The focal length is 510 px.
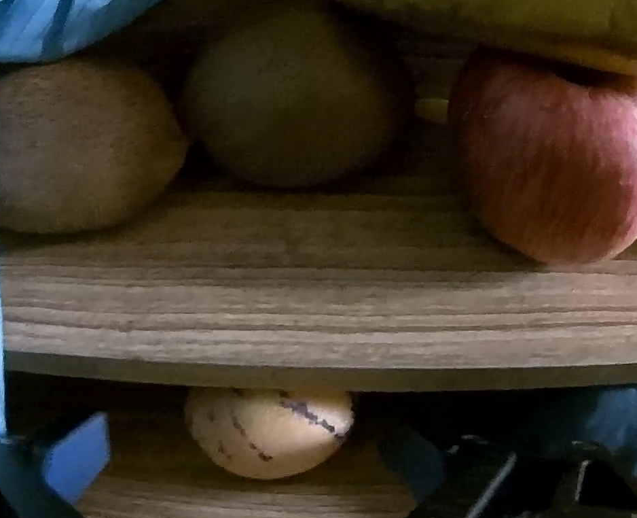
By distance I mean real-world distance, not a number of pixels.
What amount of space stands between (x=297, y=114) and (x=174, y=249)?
48mm

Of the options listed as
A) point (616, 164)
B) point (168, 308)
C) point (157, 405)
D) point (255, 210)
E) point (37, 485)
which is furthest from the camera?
point (157, 405)

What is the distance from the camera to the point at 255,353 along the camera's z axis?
0.369ft

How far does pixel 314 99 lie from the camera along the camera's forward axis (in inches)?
4.81

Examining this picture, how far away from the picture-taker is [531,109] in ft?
0.32

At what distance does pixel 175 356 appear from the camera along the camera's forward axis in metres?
0.11

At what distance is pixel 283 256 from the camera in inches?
5.14

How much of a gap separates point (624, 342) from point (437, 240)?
0.199ft

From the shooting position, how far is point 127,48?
12.9 centimetres

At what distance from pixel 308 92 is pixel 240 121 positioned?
0.02m

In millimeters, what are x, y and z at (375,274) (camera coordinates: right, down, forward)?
(15, 4, 128)

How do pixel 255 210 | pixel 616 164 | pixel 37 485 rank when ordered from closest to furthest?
1. pixel 37 485
2. pixel 616 164
3. pixel 255 210

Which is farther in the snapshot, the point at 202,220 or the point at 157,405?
the point at 157,405

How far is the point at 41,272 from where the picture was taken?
12.4cm

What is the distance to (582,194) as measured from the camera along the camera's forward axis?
0.327ft

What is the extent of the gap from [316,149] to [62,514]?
10.2cm

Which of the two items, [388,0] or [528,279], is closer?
[388,0]

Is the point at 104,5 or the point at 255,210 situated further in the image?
the point at 255,210

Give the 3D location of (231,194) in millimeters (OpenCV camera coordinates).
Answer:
(-25, -19, 145)

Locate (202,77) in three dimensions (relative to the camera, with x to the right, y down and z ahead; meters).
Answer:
(-0.029, -0.048, 0.123)

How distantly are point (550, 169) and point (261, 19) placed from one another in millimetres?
81

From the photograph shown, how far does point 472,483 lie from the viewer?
0.08 metres

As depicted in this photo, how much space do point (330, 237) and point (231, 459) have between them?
0.223 ft
